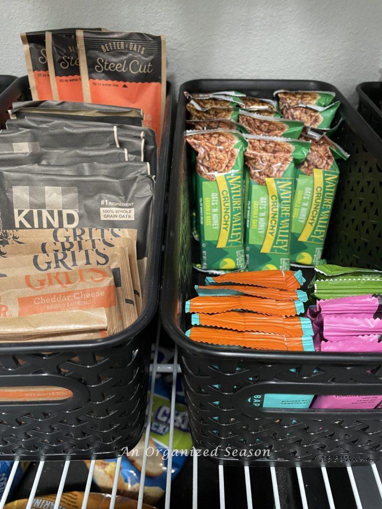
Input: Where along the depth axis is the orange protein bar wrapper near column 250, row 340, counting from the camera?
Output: 18.0 inches
